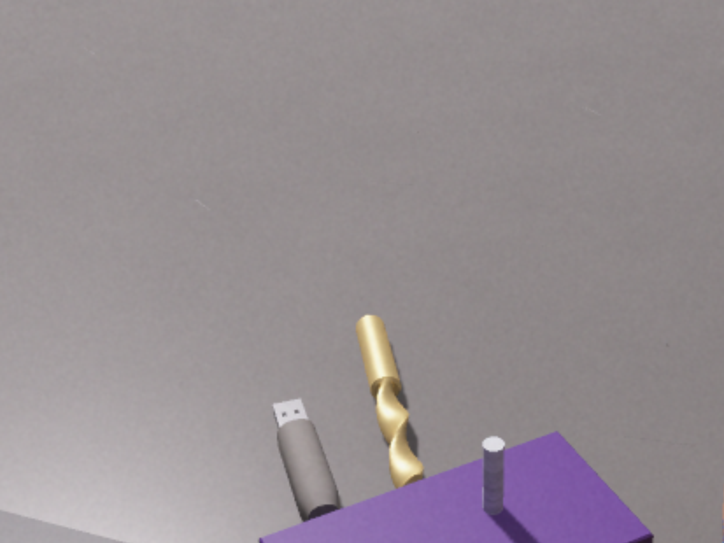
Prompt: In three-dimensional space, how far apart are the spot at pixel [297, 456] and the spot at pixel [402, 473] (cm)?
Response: 2.8 cm.

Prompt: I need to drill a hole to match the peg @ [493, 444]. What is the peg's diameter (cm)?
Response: 0.5 cm.

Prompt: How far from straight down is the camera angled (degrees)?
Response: 58°.

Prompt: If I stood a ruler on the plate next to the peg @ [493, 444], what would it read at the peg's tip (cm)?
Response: 1.8 cm.

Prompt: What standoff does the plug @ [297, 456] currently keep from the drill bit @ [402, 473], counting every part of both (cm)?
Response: 1.6 cm.

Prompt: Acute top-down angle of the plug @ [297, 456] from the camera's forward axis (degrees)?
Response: 13°.

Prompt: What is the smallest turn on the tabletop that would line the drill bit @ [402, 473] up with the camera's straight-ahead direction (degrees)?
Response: 6°.

